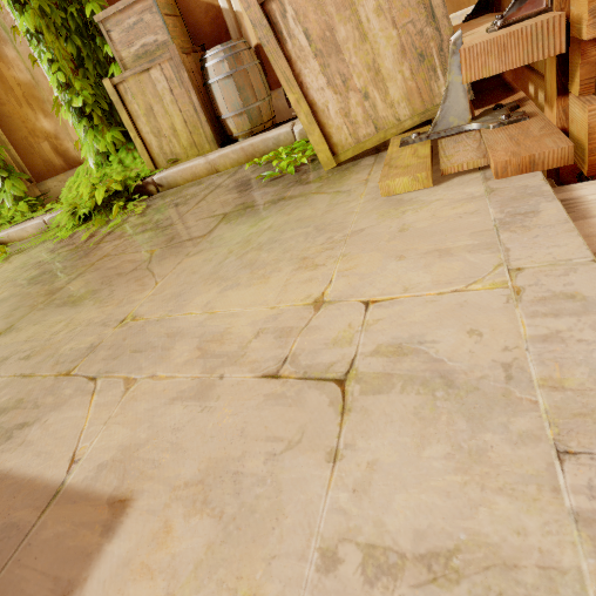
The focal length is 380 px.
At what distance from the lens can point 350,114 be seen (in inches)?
82.3

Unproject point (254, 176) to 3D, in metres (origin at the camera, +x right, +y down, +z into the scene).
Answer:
(-0.34, -0.94, 2.82)

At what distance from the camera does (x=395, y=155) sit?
5.96 ft

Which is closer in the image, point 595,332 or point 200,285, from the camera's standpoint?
point 595,332

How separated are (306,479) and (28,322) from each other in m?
1.79

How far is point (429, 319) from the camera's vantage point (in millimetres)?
920

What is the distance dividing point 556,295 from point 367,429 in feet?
1.67

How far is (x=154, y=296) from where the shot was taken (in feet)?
5.14

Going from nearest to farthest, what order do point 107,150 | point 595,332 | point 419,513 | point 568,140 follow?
point 419,513 → point 595,332 → point 568,140 → point 107,150

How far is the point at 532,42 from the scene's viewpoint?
1187 millimetres

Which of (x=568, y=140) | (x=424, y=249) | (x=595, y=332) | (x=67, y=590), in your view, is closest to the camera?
(x=67, y=590)

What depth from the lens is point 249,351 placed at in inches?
40.9

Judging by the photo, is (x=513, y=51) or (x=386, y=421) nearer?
(x=386, y=421)

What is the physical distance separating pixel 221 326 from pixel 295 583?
2.45 feet

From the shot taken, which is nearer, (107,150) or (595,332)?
(595,332)

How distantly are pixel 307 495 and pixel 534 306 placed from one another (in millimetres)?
610

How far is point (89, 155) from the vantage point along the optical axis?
411cm

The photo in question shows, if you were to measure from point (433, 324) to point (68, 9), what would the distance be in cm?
476

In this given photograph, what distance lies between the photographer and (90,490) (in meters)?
0.81

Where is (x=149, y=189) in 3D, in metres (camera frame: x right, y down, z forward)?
(-1.50, -1.10, 3.63)

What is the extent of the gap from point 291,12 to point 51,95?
161 inches

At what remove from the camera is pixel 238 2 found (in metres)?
3.47

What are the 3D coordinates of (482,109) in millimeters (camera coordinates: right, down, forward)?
(950, -980, 1966)
